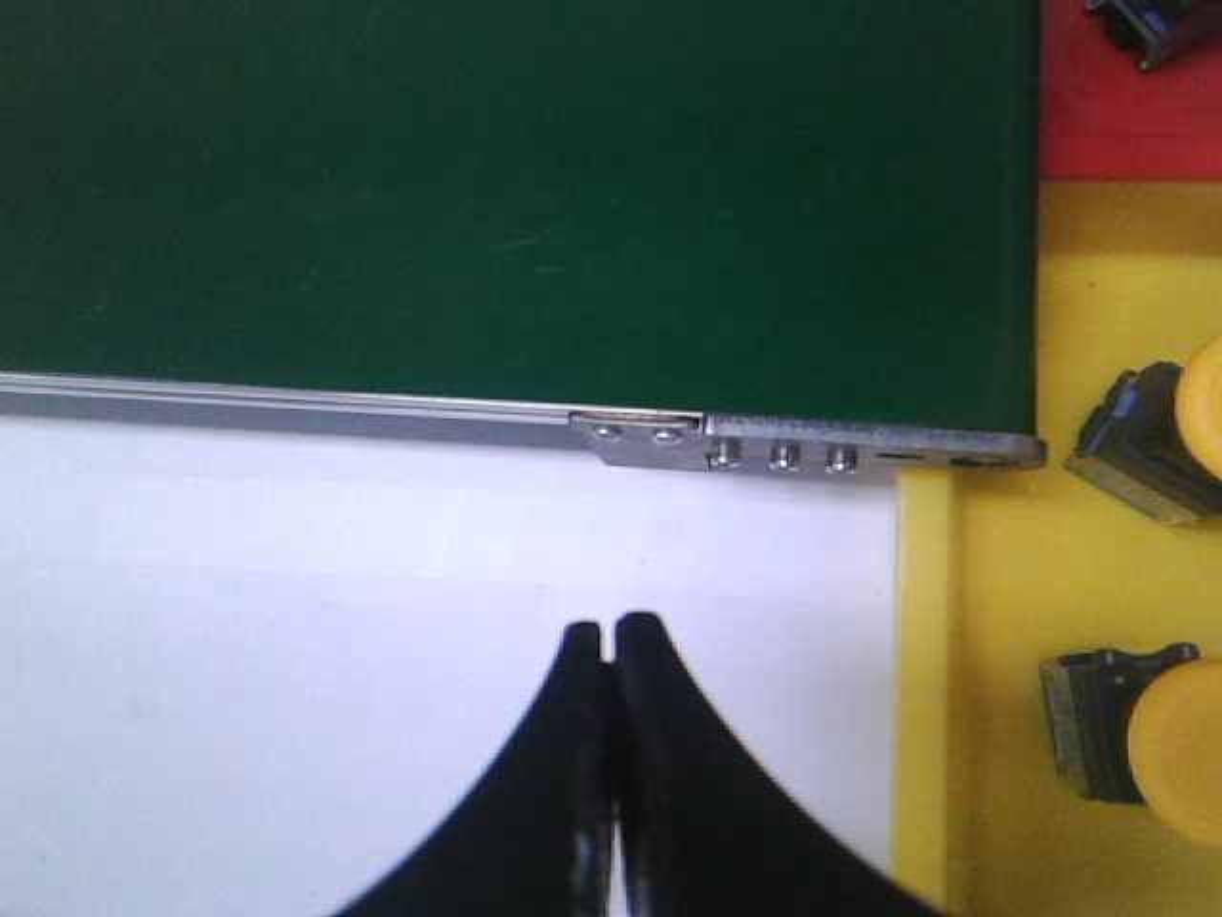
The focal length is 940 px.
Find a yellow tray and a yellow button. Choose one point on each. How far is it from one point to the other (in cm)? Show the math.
Yellow tray: pixel (1024, 568), depth ≈ 27.7 cm
Yellow button: pixel (1177, 715), depth ≈ 20.0 cm
Gap in the image plane ≈ 2.0 cm
Depth gap = 27.7 − 20.0 = 7.7 cm
Distance = √(gap in the image plane² + depth gap²) = √(2.0² + 7.7²) = 8.0 cm
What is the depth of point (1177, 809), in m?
0.196
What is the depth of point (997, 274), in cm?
22.7
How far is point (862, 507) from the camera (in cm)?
28.8
